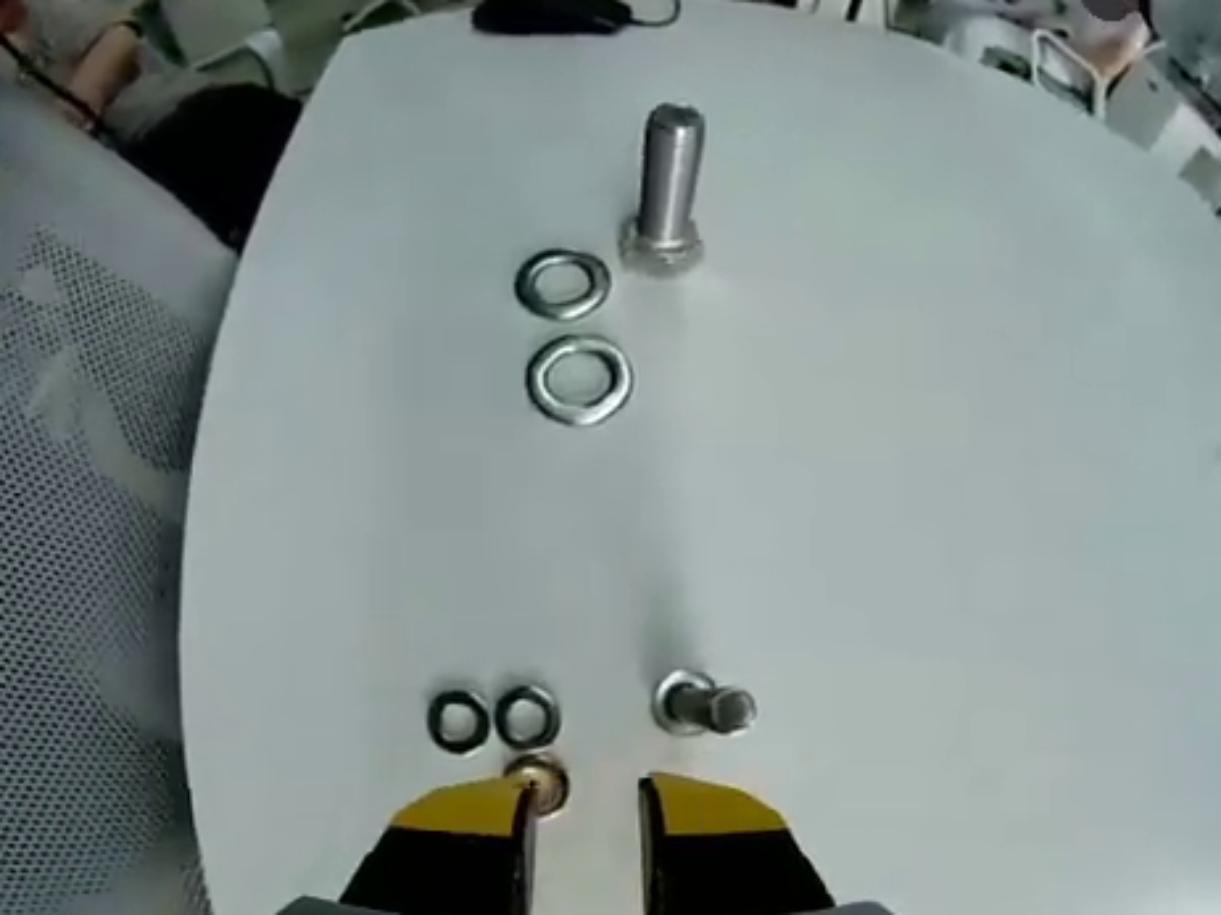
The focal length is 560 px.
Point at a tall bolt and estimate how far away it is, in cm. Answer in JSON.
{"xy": [663, 238], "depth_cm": 18.2}
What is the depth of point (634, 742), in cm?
15.0
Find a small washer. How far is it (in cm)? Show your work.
Position in the image: (534, 694)
Opposite edges: (494, 718), (560, 718)
Size in the image = 560 - 494 = 66 px
Physical size ≈ 1.9 cm
Depth = focal length · physical size / size in the image = 560 · 1.9 / 66 = 16.1 cm
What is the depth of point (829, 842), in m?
0.137
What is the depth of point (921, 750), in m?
0.142
